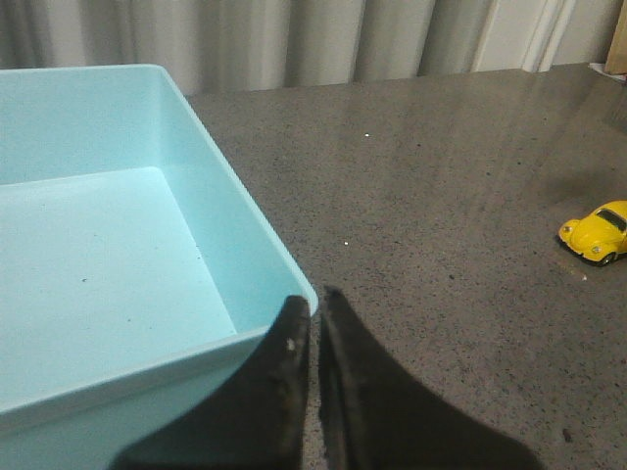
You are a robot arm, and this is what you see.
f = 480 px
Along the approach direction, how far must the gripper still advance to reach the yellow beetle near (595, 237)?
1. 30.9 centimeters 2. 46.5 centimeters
1. 30.9 centimeters
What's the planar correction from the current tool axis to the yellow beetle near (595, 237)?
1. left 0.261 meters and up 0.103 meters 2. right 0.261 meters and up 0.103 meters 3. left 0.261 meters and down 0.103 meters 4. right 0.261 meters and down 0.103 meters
4. right 0.261 meters and down 0.103 meters
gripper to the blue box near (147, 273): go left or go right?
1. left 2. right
1. left
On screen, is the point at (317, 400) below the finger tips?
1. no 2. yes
2. yes
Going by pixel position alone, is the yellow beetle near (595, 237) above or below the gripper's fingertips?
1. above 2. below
1. above
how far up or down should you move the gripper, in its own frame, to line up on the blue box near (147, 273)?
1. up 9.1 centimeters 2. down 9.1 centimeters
2. down 9.1 centimeters
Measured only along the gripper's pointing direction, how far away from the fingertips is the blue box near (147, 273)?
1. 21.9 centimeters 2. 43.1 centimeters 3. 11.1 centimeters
1. 21.9 centimeters
